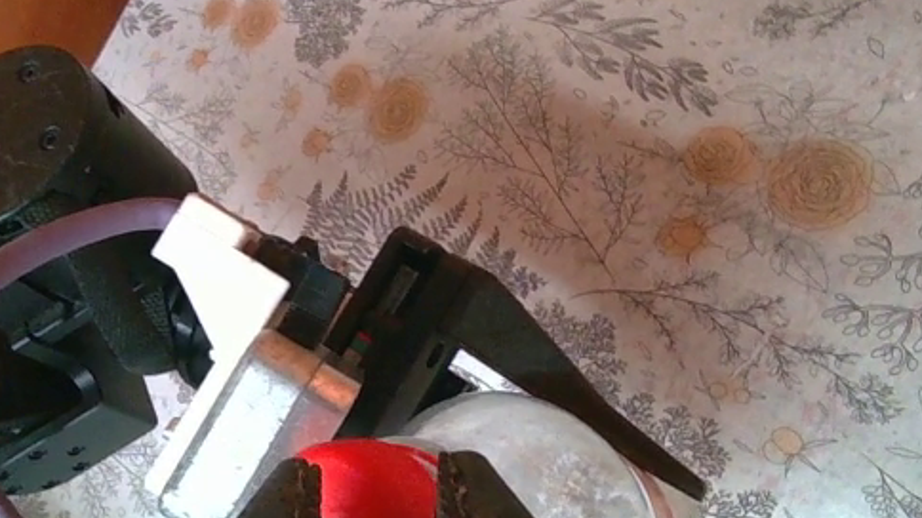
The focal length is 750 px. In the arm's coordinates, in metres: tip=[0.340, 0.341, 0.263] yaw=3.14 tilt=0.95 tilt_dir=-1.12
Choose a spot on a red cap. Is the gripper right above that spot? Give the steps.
Red cap: at (380, 486)
Where the gripper would land: (405, 490)
Error right in the image ≈ -0.004 m
Error up in the image ≈ 0.000 m
Image right, in the arm's axes = (cos(yaw), sin(yaw)) = (cos(3.14), sin(3.14)) = (-1.000, 0.002)
Image up, in the arm's axes = (-sin(yaw), cos(yaw)) = (-0.002, -1.000)
Move = error right * image right + error up * image up = -0.004 * (-1.000, 0.002) + 0.000 * (-0.002, -1.000) = (0.004, 0.000) m
Target = tip + move = (0.340, 0.341) + (0.004, 0.000) = (0.344, 0.341) m
Distance to move = sqrt(0.004^2 + 0.000^2) = 0.004 m
Lined up (within 0.02 m)? 0.004 < 0.02, so yes
